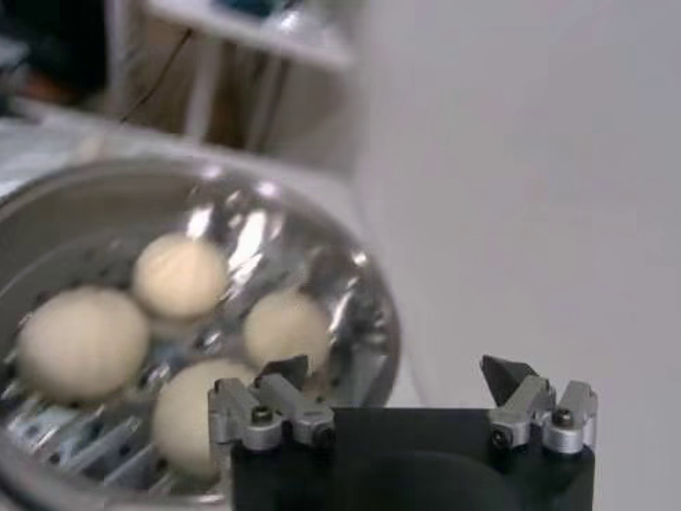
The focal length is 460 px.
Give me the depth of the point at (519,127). approximately 53.7 centimetres
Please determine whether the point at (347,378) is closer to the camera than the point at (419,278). yes
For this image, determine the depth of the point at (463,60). approximately 66.8 centimetres
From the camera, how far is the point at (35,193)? approximately 34.2 centimetres
